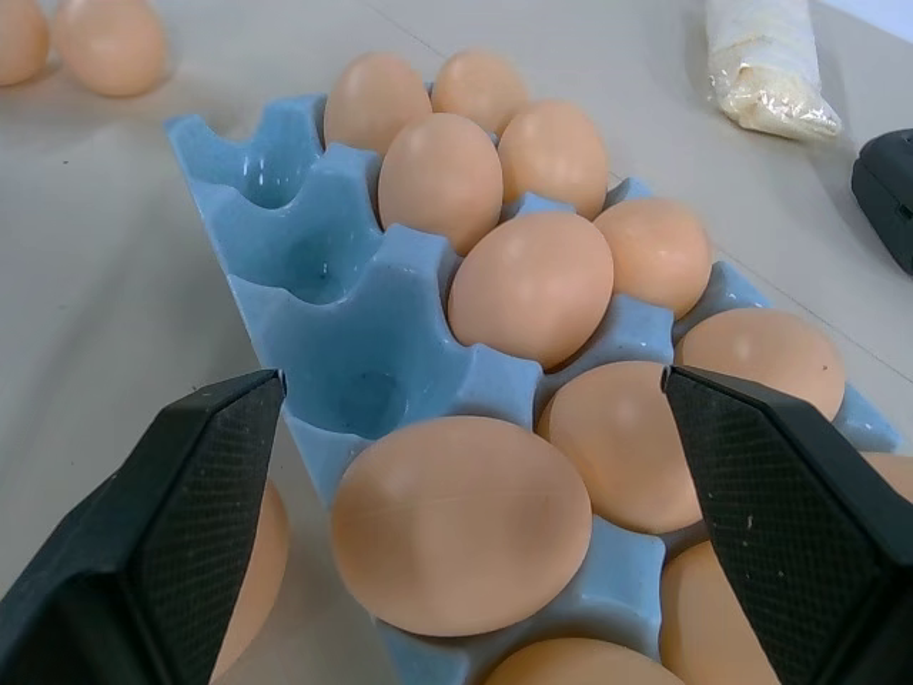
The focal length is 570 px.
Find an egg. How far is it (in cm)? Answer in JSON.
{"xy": [461, 520], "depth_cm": 9.6}
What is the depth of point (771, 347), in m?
0.139
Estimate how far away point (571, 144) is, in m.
0.180
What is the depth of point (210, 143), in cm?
18.2
